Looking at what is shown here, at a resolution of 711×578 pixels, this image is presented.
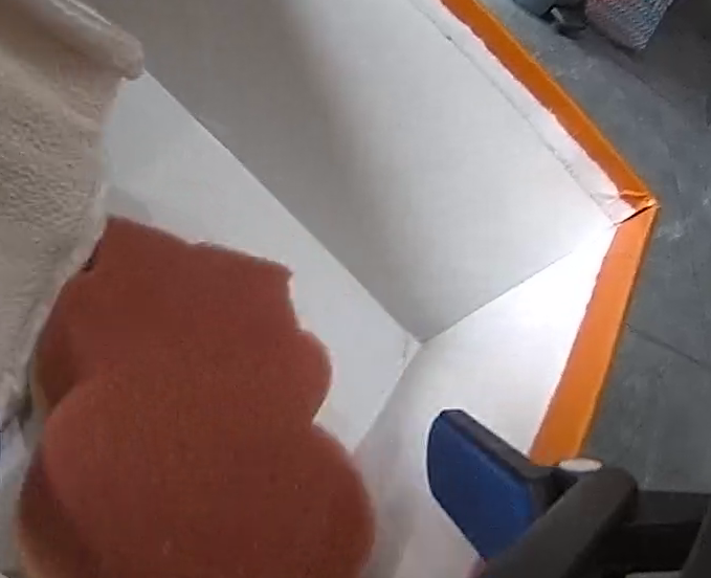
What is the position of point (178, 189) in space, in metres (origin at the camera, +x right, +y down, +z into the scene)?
(-0.058, -0.033, 0.254)

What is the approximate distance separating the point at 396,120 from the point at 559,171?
2.05 inches

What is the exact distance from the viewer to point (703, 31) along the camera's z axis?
1879 millimetres

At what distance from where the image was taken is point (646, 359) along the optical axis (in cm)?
111.6

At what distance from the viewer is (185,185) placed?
256mm

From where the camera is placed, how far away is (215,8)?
0.24m

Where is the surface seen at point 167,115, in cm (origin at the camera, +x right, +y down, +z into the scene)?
(-6.4, -6.0, 26.2)

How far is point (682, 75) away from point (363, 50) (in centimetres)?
168.9

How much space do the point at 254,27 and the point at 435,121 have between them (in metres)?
0.06

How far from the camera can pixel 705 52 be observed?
183.0 cm

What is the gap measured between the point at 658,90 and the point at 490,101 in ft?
4.97

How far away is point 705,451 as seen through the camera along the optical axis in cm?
111.9

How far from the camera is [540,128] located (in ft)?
0.70

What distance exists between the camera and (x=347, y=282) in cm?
27.0

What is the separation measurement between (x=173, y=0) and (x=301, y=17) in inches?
1.90

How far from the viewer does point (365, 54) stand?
226mm

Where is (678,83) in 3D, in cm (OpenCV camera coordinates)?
(74.6, -44.4, 163.8)
